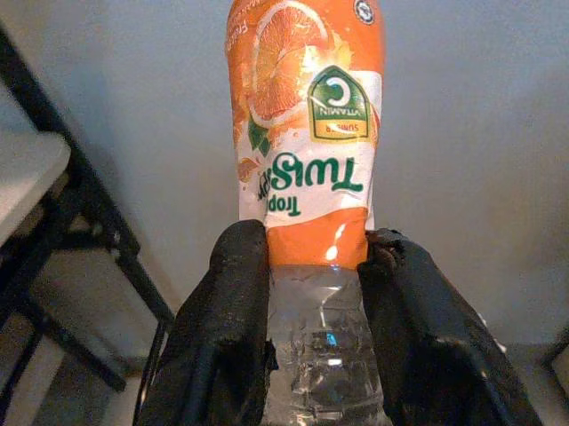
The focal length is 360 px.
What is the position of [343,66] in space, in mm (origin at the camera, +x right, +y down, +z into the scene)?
(13, -36, 88)

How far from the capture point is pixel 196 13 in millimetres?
345

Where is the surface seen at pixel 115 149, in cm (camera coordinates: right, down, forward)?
(-21.7, -8.2, 45.6)

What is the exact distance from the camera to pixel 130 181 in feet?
1.61

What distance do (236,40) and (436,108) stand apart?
36.0 centimetres

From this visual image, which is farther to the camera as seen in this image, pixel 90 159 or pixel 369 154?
pixel 90 159

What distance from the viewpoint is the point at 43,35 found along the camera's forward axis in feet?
1.19

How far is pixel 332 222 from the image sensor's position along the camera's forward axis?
0.279ft

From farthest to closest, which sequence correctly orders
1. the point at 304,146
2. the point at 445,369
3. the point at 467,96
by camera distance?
the point at 467,96
the point at 304,146
the point at 445,369

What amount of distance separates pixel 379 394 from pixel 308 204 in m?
0.05

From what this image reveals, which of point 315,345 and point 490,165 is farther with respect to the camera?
point 490,165

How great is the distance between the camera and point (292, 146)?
85 mm

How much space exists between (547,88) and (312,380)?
434 millimetres

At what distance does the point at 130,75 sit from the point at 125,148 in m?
0.10

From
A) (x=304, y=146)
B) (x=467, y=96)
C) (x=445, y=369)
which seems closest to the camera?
(x=445, y=369)

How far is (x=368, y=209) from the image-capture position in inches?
3.48

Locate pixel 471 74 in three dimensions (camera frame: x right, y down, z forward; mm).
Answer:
(190, -146, 378)

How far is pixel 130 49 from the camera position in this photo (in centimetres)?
37.0

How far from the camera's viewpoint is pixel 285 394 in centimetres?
9.3

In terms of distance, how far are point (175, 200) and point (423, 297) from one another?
1.579ft

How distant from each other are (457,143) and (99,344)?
32.41 inches

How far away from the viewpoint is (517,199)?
0.49m

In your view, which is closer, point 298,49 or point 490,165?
point 298,49
